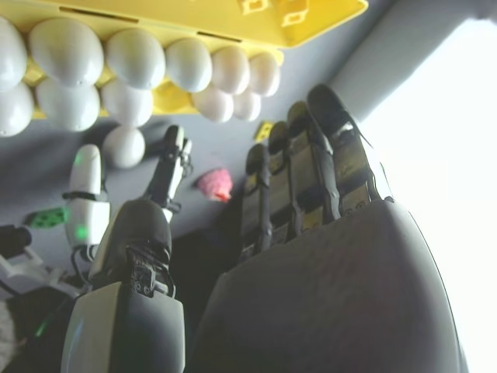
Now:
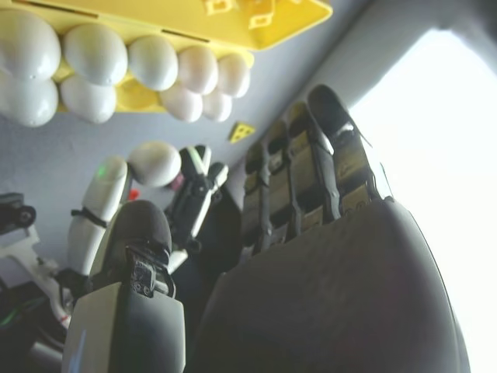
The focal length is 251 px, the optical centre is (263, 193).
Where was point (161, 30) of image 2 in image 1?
[197, 32]
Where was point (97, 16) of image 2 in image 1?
[137, 21]
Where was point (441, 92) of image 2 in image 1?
[479, 84]
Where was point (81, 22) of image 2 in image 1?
[122, 27]
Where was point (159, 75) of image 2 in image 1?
[195, 77]
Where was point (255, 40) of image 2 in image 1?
[286, 37]
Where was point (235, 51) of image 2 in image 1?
[266, 50]
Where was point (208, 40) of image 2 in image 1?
[240, 40]
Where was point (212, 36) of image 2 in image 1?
[244, 35]
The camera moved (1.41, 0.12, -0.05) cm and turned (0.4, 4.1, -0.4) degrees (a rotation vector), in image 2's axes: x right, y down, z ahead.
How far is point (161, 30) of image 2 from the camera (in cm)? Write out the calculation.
In image 1: (197, 32)
Lens distortion: small
Corrected for the turn = (197, 32) rotated by (-0.4, -4.1, 0.4) degrees = (179, 30)
Disparity in x = 179 - 161 = 18 px
Pixels from centre = 179 - 263 = -84 px
Depth = (focal length × move right - pixels from centre × move ahead) / disparity = (251 × 1.41 - (-84) × (-0.05)) / 18 = (353.91 - 4.2) / 18 = 349.71 / 18 = 19.4 cm
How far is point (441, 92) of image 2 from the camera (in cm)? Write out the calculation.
In image 1: (479, 84)
Lens distortion: small
Corrected for the turn = (479, 84) rotated by (-0.4, -4.1, 0.4) degrees = (450, 93)
Disparity in x = 450 - 441 = 9 px, too small to triangulate
Depth ≈ 31.5 cm
